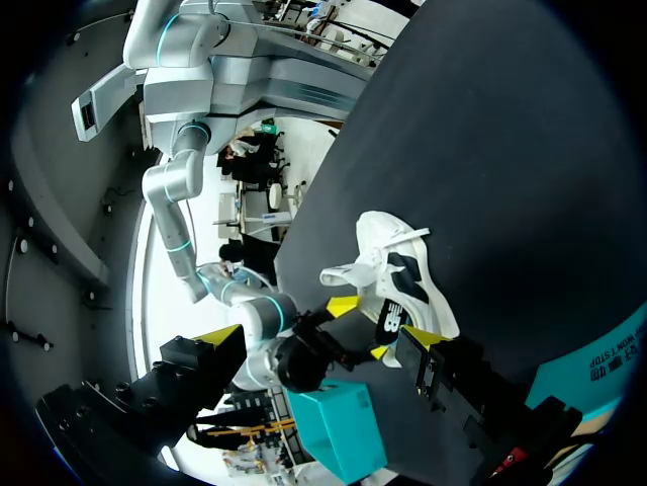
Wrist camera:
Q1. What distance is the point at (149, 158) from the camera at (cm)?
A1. The point at (149, 158) sits about 295.4 cm away.

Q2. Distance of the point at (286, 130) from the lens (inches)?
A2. It's about 139.8 in away.

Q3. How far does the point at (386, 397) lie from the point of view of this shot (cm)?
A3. The depth is 40.1 cm.

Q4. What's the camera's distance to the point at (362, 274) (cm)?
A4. The point at (362, 274) sits about 28.9 cm away.

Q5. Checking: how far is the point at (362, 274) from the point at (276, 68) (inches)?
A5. Looks like 29.0 in.

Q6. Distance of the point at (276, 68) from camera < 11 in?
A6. no

